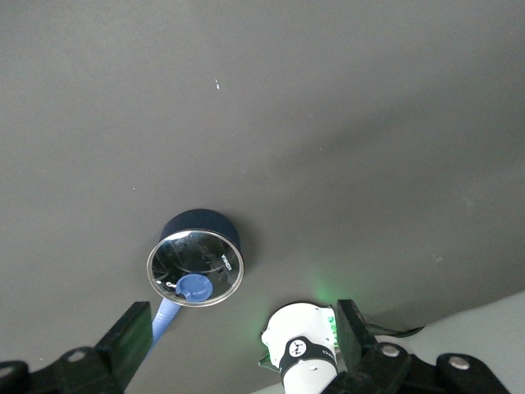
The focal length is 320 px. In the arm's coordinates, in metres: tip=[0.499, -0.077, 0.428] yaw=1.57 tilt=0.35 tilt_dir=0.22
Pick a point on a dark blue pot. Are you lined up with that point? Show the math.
Dark blue pot: pixel (198, 258)
Spot straight below the gripper: (238, 134)
Gap right in the picture ≈ -0.083 m
Gap up in the picture ≈ -0.198 m
Picture right, in the arm's axes = (cos(yaw), sin(yaw)) = (cos(1.57), sin(1.57)) = (0.001, 1.000)
Picture up, in the arm's axes = (-sin(yaw), cos(yaw)) = (-1.000, 0.001)
Move = gap right × picture right + gap up × picture up = -0.083 × (0.001, 1.000) + (-0.198) × (-1.000, 0.001) = (0.198, -0.083) m
Goal = tip + move = (0.499, -0.077) + (0.198, -0.083) = (0.697, -0.160) m
Length of the move = √(0.198² + (-0.083)²) = 0.215 m
Lined up (within 0.02 m)? 0.215 ≥ 0.02, so no
